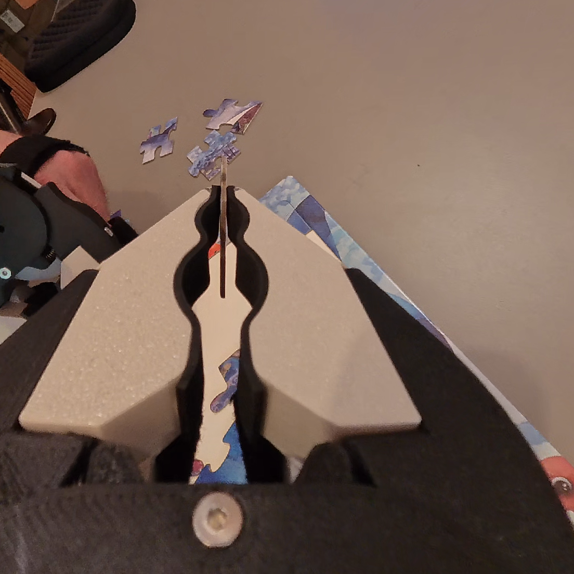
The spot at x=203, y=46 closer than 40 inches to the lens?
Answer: Yes
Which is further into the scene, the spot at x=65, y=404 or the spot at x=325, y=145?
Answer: The spot at x=325, y=145
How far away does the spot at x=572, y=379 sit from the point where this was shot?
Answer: 7.4 inches
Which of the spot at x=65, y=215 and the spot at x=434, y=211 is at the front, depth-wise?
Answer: The spot at x=65, y=215
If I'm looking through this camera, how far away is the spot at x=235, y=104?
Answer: 13.6 inches
